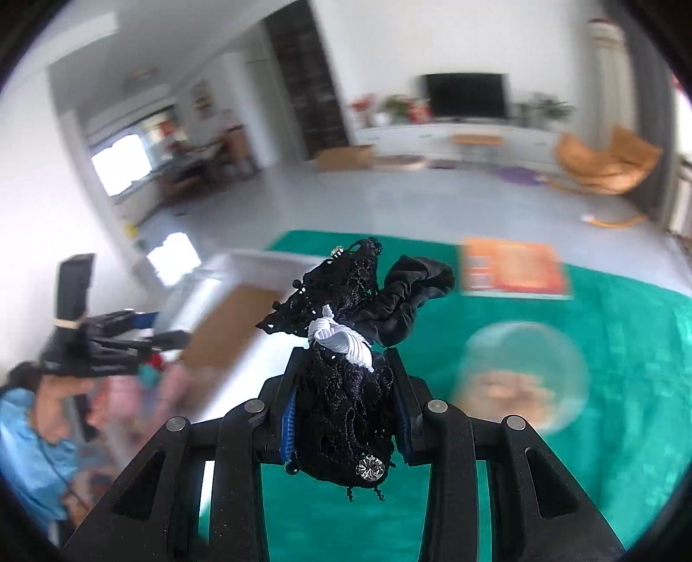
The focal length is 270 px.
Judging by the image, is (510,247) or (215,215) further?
(215,215)

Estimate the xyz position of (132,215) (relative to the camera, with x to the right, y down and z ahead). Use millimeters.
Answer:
(-3801, -1300, 3618)

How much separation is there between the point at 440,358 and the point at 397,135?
274.6cm

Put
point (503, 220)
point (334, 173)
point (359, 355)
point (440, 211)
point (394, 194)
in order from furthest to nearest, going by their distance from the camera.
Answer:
point (334, 173)
point (394, 194)
point (440, 211)
point (503, 220)
point (359, 355)

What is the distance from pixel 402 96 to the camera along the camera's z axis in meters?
2.243

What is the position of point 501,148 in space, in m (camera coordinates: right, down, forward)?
(1.527, -1.329, 1.975)

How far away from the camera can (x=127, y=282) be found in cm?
154.1

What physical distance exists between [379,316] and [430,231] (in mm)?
1592

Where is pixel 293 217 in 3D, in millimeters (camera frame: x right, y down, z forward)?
(-413, -590, 2211)

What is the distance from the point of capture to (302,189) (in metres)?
2.667

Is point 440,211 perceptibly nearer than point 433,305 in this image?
No

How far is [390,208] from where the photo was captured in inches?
75.43

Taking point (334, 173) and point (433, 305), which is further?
point (334, 173)

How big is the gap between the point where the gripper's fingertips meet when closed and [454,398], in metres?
0.265

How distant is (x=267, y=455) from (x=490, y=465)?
2.71 inches

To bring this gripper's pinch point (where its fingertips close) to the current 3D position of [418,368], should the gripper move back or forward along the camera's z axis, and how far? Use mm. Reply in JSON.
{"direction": "forward", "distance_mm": 241}

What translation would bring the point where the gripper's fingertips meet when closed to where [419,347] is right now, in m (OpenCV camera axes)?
(0.120, 0.058, 0.268)

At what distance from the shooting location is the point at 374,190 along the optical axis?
7.253 ft

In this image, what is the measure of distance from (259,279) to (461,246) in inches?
17.57

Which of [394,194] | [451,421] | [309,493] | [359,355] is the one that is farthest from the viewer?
[394,194]

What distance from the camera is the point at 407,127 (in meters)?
2.363

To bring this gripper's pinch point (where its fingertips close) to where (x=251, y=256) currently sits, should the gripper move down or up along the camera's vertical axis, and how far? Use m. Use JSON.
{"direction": "up", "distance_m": 0.103}

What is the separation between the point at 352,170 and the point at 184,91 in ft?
12.978

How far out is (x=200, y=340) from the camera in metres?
0.521

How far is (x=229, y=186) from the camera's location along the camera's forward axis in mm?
3785

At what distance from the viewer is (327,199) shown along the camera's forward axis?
2.317 meters

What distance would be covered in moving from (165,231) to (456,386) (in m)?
3.956
